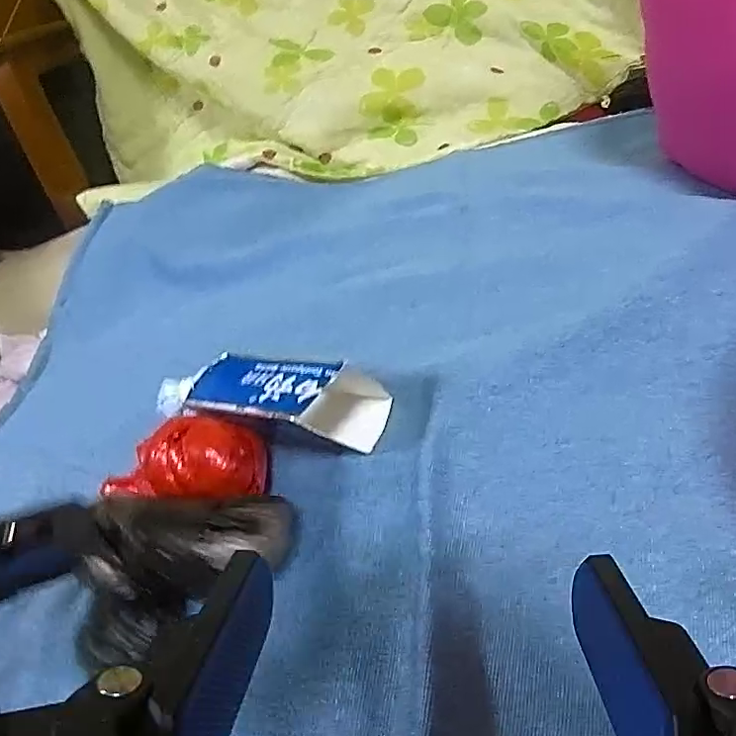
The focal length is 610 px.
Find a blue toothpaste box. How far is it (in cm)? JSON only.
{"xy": [330, 401], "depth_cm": 28.0}
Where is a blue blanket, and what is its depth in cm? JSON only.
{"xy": [643, 365], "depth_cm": 28.5}
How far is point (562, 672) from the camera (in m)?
0.186
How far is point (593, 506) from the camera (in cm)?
23.4
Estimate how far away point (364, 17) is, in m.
0.794
